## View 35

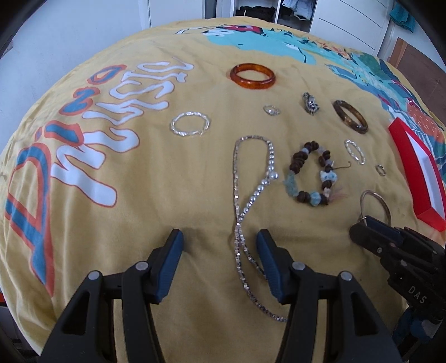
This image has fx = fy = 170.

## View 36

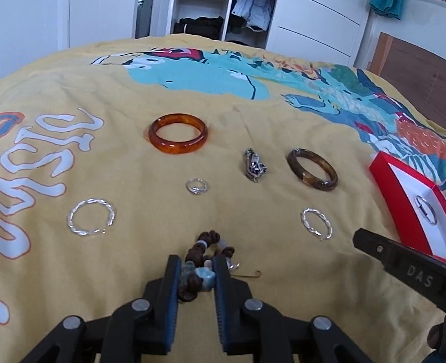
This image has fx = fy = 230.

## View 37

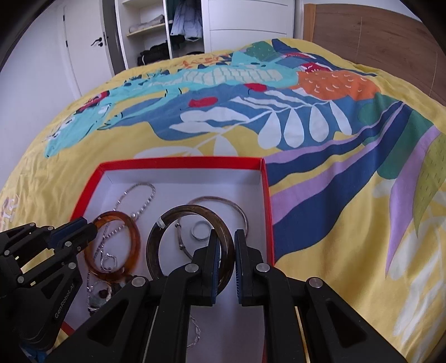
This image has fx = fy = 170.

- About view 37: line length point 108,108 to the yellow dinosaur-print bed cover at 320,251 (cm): 60.6
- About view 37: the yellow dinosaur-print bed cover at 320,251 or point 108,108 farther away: point 108,108
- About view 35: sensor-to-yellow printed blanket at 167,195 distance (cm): 11.9
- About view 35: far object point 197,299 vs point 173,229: point 173,229
